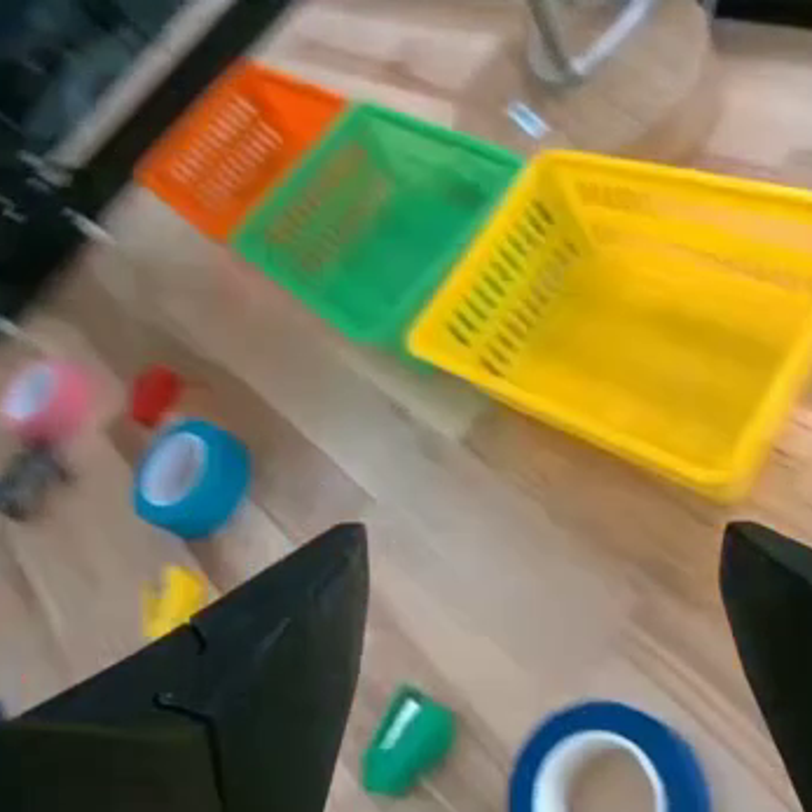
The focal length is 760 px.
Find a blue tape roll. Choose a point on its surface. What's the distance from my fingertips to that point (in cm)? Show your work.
Where the fingertips would meet: pixel (560, 550), depth ≈ 10.9 cm
Blue tape roll: pixel (197, 464), depth ≈ 40.6 cm
Forward = object depth - fingertip depth = 40.6 - 10.9 = 29.7 cm
Right of the fingertips ≈ -16.6 cm
Down from the fingertips ≈ 0.5 cm
Straight-line distance = √(forward² + right² + down²) = √(29.7² + (-16.6)² + 0.5²) = 34.0 cm
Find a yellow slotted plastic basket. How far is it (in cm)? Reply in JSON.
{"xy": [635, 307], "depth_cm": 34.4}
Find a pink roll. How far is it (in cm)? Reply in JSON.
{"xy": [45, 396], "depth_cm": 50.9}
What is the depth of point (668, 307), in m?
0.335
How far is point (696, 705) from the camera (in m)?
0.261
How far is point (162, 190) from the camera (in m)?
0.521
